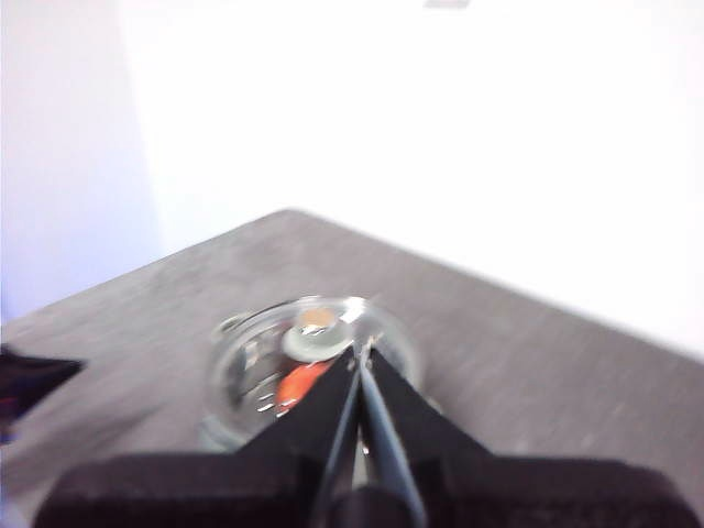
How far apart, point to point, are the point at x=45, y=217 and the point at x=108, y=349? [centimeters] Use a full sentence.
The Euclidean distance from the point at x=45, y=217 to the point at x=108, y=349 measures 72.0 cm.
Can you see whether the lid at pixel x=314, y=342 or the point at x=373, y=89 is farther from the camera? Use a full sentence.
In terms of distance to the camera, between the lid at pixel x=314, y=342 and the point at x=373, y=89 the larger belongs to the point at x=373, y=89.
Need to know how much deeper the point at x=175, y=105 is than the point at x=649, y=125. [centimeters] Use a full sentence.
Relative to the point at x=649, y=125, the point at x=175, y=105 is further back by 69.0 cm.
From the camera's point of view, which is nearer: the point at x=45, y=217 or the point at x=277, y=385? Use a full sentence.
Between the point at x=45, y=217 and the point at x=277, y=385, the one that comes first in depth is the point at x=277, y=385.
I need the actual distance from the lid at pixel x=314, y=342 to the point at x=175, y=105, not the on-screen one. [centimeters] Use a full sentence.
A string stretched from the lid at pixel x=314, y=342 to the point at x=175, y=105 would measure 111.2 cm.
